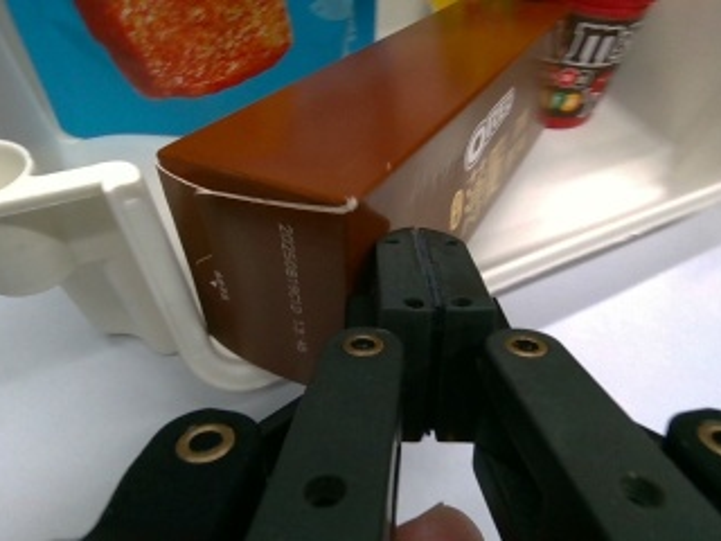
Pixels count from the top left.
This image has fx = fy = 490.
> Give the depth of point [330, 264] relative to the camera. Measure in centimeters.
Point [330, 264] has a depth from the camera of 8.9 cm.
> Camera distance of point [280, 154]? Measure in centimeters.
Point [280, 154] appears at a camera distance of 9.1 cm.
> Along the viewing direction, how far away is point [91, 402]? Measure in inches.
From where the picture was taken, point [91, 402] is about 5.6 in away.
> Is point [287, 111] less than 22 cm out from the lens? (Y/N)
Y
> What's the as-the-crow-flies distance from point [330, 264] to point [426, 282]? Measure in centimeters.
The distance separating point [330, 264] and point [426, 282] is roughly 1.8 cm.
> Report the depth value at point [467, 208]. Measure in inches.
From the lens, point [467, 208] is about 6.3 in away.
